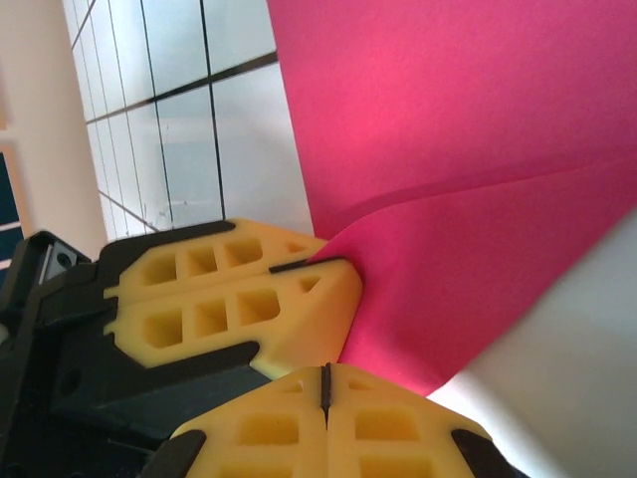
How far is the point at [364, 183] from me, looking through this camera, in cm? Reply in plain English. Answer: It's 11.0 centimeters away.
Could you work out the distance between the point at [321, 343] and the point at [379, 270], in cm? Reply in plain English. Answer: Close to 2.5 centimeters.
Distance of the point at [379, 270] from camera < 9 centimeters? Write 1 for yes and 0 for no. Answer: 0
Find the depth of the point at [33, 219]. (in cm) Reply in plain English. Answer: Somewhere near 59.5 centimeters.
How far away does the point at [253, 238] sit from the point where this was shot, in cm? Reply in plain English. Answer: Somewhere near 11.7 centimeters.
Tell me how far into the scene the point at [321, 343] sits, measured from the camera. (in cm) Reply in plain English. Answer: Approximately 10.3 centimeters.
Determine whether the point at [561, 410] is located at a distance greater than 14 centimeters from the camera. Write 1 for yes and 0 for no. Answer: 0
